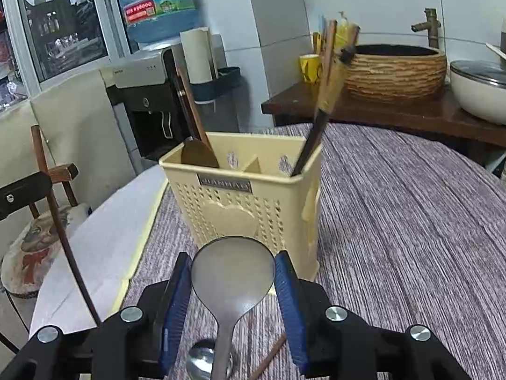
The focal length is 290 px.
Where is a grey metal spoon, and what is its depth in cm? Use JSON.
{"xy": [231, 282], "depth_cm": 11.2}
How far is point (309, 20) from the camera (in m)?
1.065
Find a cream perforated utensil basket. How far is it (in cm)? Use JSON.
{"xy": [245, 202], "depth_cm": 23.6}
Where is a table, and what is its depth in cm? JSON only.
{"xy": [441, 239], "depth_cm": 29.0}
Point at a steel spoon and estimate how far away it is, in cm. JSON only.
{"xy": [201, 361], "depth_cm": 22.2}
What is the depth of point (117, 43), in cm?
99.6
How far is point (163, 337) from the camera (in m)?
0.072
